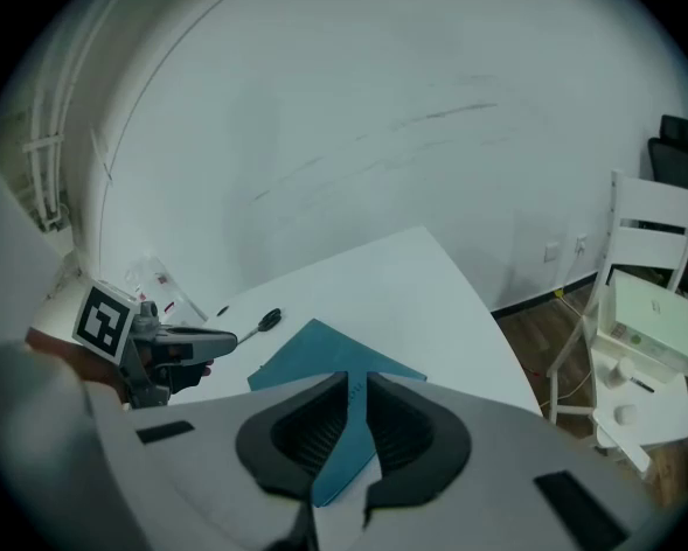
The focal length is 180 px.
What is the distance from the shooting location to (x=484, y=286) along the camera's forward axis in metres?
0.713

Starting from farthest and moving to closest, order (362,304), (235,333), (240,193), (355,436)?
(240,193) > (235,333) > (362,304) > (355,436)

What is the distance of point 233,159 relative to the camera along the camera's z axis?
62.7 cm

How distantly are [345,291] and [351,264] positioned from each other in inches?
4.59

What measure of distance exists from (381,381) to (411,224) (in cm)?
66.6

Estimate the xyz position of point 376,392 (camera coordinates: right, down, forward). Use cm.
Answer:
(1.8, 6.7, 8.8)

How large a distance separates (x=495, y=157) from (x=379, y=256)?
61.0 centimetres

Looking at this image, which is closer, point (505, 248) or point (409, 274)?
point (409, 274)

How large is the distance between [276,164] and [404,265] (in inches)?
25.36

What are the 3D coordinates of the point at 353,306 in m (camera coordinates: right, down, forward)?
(0.016, 0.054, 0.304)

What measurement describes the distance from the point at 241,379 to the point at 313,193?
2.136 feet

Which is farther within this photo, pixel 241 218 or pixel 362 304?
pixel 241 218

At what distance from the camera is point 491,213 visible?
0.556 metres

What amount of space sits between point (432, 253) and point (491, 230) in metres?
0.522

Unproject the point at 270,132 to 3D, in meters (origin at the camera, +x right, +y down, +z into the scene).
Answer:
(-0.288, -0.554, 0.557)

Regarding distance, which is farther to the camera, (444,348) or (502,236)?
(502,236)

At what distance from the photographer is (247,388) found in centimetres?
24.3

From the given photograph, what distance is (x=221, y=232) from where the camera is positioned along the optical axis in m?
0.826

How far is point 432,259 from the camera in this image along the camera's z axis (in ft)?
1.030

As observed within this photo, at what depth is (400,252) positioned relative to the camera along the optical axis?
39.2 centimetres

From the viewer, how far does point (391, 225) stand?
671 millimetres

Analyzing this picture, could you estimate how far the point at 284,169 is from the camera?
63.1cm

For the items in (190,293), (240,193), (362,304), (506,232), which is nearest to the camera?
(362,304)
